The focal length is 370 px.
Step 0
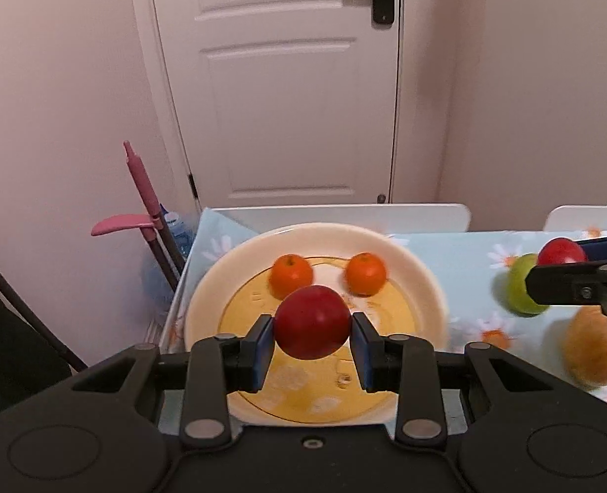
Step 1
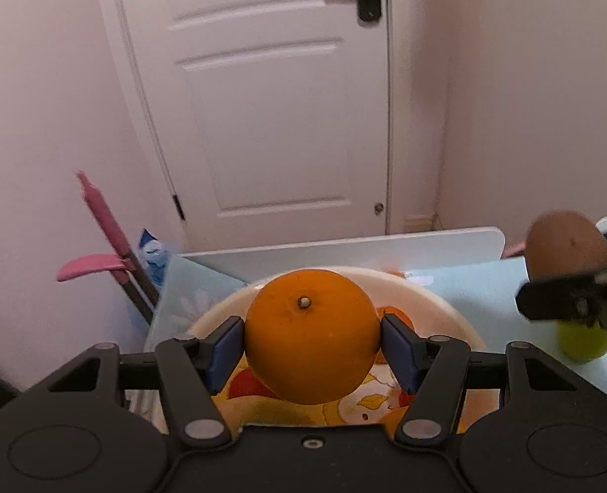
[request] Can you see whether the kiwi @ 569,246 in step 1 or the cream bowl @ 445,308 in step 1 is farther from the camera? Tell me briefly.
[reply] The cream bowl lies farther out.
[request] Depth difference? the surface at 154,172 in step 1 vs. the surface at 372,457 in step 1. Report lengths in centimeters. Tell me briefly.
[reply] Roughly 113.8cm.
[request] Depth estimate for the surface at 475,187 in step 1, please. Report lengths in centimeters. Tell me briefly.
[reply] The depth is 95.2cm.
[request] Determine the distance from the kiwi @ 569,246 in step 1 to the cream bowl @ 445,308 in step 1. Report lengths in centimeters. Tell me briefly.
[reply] Close to 10.6cm.
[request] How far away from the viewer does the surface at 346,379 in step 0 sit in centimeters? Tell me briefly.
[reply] About 25.8cm from the camera.
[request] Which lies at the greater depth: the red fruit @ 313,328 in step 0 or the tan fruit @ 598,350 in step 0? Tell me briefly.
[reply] That would be the tan fruit.
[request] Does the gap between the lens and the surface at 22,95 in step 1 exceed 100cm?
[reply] Nope.
